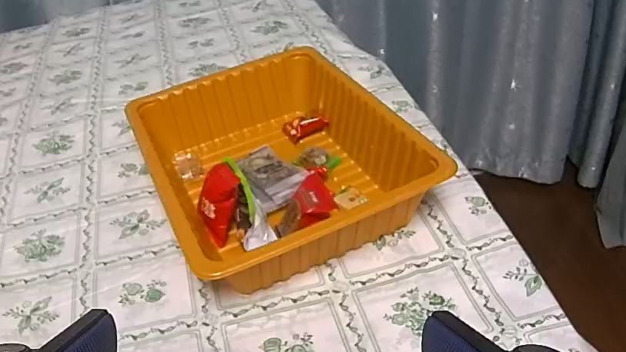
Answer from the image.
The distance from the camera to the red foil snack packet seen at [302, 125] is 59.5 centimeters.
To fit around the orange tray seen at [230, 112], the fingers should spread 21.5 centimeters.
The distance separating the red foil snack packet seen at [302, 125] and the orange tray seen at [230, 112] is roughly 8.1 centimeters.
